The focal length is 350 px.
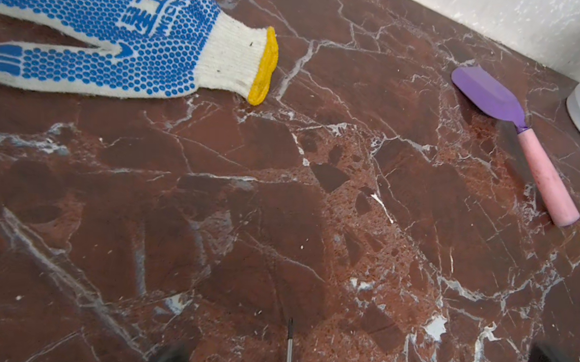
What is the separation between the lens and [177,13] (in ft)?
0.905

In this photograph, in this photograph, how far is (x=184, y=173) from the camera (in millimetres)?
236

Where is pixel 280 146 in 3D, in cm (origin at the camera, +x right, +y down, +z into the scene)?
(-0.5, -2.4, 26.6)

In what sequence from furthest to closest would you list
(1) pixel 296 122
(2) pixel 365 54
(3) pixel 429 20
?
(3) pixel 429 20 > (2) pixel 365 54 > (1) pixel 296 122

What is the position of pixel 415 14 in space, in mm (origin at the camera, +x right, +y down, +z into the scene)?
(156, -194, 406)

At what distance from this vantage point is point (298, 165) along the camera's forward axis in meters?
0.264

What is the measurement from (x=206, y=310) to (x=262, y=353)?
3.9 cm

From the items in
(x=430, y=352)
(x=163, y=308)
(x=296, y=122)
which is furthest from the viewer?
(x=296, y=122)

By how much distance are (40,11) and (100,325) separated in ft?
0.591

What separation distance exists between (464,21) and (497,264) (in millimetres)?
356

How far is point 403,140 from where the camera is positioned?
31.0 centimetres

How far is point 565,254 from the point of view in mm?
317

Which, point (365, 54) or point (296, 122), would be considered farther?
point (365, 54)

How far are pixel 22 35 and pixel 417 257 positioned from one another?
0.293 meters

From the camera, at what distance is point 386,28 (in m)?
0.374

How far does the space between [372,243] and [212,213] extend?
0.113m

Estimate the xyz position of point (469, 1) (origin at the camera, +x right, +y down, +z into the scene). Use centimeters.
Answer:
(25.5, -24.0, 45.0)

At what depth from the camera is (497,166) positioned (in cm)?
33.9

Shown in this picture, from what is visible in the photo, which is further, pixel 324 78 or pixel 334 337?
pixel 324 78

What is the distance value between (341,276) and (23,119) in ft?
0.662

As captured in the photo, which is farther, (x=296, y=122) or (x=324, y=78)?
(x=324, y=78)

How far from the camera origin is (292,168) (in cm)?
26.1

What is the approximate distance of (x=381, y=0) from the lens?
394 millimetres
